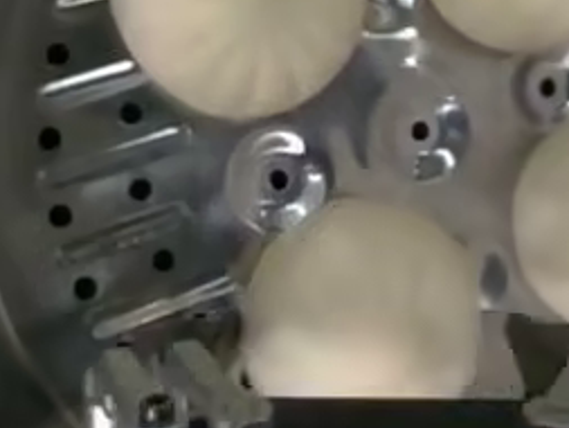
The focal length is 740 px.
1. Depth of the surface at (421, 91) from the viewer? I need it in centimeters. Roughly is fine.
About 24 centimeters
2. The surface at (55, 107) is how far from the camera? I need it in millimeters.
About 224 millimeters
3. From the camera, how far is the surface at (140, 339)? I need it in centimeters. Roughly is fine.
About 24 centimeters
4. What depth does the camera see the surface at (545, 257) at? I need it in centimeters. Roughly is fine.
About 24 centimeters
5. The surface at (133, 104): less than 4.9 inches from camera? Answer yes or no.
No
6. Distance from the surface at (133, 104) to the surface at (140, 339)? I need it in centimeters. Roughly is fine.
About 7 centimeters
